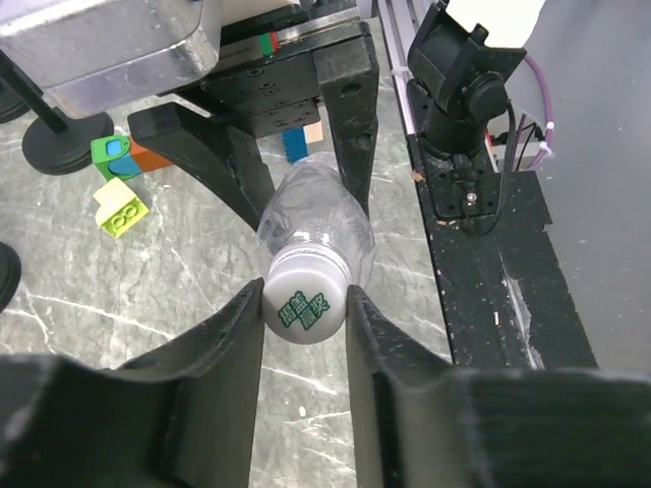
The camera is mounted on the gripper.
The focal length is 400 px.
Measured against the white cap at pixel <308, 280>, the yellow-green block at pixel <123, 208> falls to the left in the image.
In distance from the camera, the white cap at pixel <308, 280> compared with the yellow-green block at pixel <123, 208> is closer.
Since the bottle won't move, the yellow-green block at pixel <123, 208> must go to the right in the image to meet it.
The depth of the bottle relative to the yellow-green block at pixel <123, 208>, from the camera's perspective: closer.
